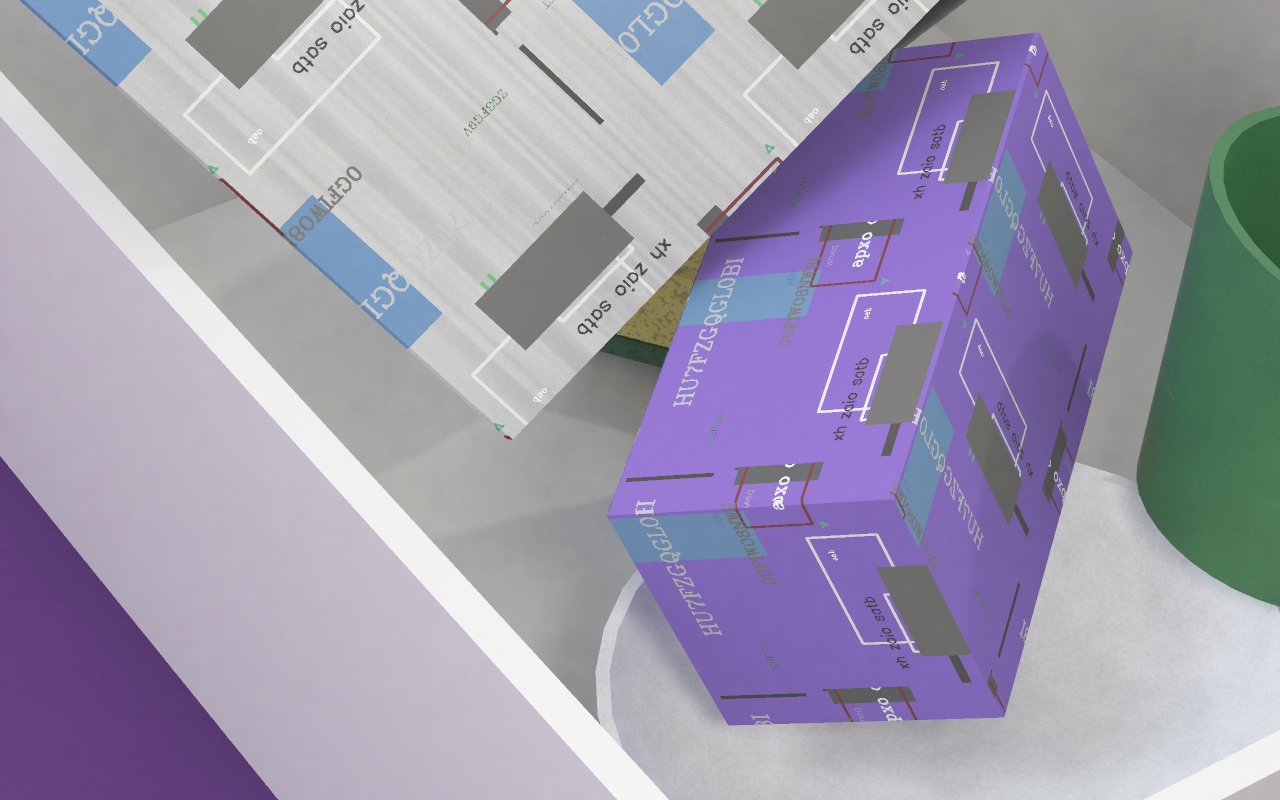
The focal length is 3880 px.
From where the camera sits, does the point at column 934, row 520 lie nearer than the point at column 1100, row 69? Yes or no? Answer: Yes
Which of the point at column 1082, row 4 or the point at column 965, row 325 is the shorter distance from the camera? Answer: The point at column 965, row 325
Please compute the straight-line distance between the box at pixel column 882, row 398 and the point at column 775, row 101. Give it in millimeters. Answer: 73 millimetres
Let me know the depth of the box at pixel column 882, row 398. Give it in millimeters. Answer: 772 millimetres
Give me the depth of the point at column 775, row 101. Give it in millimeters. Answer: 805 millimetres
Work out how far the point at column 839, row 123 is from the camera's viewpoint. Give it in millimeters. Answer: 840 millimetres
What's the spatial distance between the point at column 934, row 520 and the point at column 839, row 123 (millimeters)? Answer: 111 millimetres
